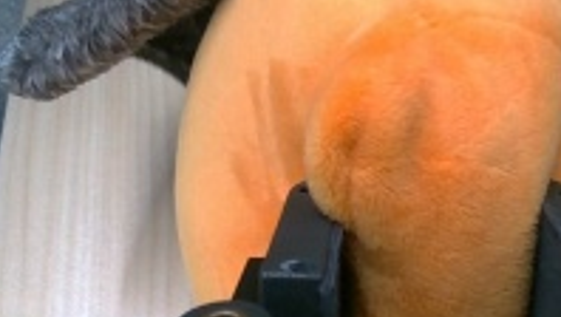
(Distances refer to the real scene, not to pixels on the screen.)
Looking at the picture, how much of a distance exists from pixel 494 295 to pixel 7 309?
0.540ft

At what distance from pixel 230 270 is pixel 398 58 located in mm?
51

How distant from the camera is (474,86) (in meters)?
0.078

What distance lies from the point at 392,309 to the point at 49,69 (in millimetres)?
108

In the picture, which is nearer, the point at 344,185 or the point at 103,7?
the point at 344,185

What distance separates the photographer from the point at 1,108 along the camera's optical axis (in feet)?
4.110

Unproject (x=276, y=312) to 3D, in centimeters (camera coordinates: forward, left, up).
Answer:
(7.3, 0.0, -1.8)

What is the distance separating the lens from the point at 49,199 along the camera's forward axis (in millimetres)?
229

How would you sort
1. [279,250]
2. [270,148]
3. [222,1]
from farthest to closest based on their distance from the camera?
[222,1]
[270,148]
[279,250]

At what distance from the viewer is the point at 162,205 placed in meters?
0.223

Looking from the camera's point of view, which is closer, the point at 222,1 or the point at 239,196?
the point at 239,196

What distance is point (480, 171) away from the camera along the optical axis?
7.8 cm

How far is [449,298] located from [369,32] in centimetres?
3.9

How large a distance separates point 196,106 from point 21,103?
17.3 centimetres

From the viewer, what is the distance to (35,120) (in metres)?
0.257

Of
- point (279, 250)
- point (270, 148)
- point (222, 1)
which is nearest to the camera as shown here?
point (279, 250)

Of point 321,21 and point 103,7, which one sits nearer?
point 321,21

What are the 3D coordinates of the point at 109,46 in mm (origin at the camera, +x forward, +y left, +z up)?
(150, 39, 26)

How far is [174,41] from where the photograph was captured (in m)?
0.168

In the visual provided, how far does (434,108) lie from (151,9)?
0.281 ft

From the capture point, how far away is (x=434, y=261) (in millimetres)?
81

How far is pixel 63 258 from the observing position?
21.1 centimetres

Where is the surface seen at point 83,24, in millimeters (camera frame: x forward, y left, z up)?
(150, 44, 31)
